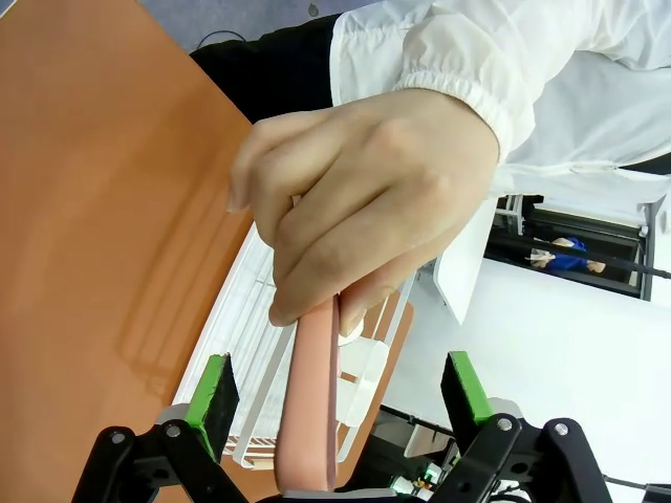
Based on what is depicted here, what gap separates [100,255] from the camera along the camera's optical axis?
350 millimetres

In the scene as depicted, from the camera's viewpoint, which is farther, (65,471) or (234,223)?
(234,223)

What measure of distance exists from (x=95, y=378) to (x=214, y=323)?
17.8 cm

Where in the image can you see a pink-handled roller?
[314,403]

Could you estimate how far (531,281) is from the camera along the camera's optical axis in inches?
64.53

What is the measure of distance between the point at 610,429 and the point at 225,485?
5.862 feet

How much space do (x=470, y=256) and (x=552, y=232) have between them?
9.972 ft

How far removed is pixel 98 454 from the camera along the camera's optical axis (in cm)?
7.9

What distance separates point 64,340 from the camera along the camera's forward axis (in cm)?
32.3

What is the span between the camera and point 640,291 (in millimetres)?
3833

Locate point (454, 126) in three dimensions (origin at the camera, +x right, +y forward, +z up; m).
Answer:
(0.059, 0.175, 0.065)

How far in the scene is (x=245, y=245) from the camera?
519 millimetres

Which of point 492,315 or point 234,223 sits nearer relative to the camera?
point 234,223

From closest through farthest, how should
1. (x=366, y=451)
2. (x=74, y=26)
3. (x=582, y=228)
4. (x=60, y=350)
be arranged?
(x=74, y=26)
(x=60, y=350)
(x=366, y=451)
(x=582, y=228)

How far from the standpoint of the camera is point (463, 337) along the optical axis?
1.66 meters

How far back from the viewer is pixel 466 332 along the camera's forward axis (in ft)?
5.45

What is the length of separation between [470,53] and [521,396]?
1622 millimetres

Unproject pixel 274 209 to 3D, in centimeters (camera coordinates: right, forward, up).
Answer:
(-2.9, 18.0, 2.3)
